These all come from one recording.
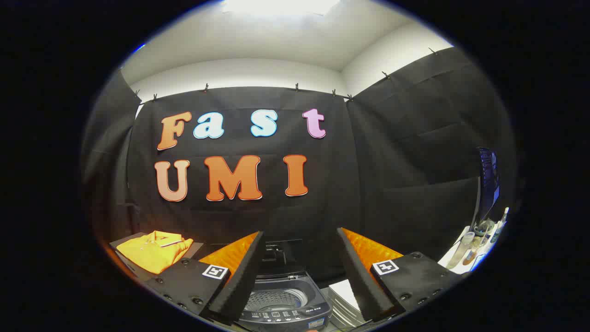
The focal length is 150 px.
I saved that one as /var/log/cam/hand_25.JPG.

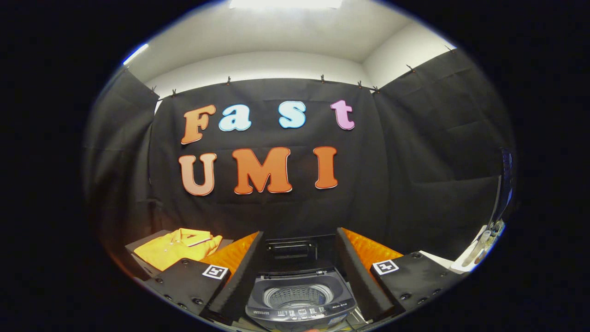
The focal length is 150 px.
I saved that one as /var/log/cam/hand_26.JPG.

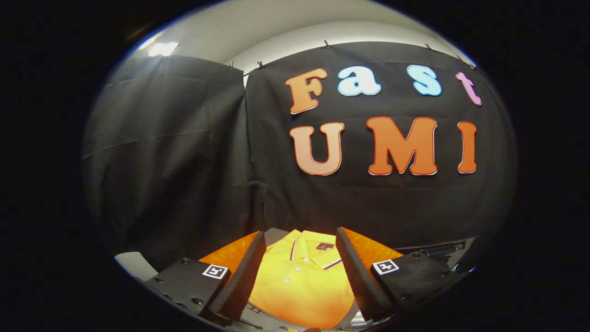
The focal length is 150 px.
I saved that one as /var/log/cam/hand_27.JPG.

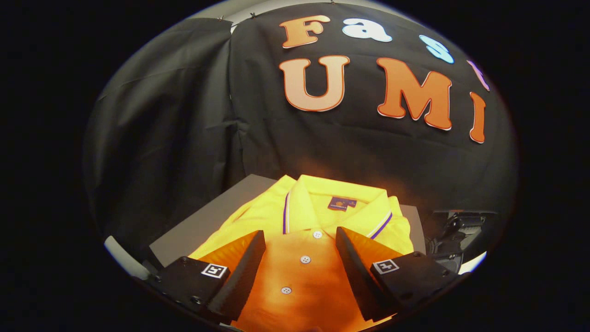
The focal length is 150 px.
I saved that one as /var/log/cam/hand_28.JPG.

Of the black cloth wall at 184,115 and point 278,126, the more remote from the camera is point 278,126.
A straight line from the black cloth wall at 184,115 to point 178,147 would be 0.161 m long.
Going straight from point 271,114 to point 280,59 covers 0.351 m.
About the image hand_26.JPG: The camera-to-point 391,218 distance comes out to 0.998 m.
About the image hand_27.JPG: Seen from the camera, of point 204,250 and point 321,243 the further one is point 204,250.
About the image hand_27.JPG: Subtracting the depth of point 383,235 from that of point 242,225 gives 0.156 m.
